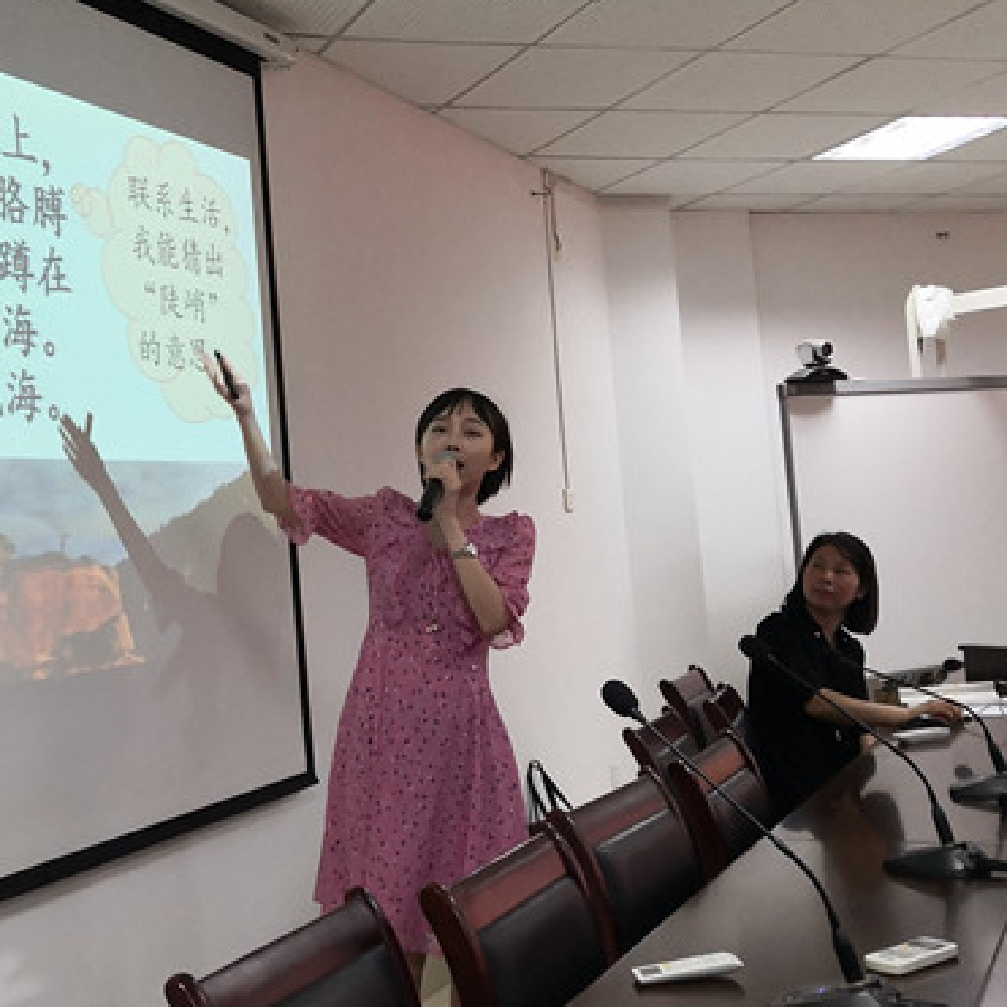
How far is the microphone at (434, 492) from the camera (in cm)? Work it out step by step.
Opposite edges: (446, 453), (425, 523)
Real size across the view ≈ 13.9 cm
Size in the image = √((446 - 425)² + (523 - 453)²) = 73 px
Focal length ≈ 1480 px
Distance = focal length · real size / size in the image = 1480 · 13.9 / 73 = 281.8 cm
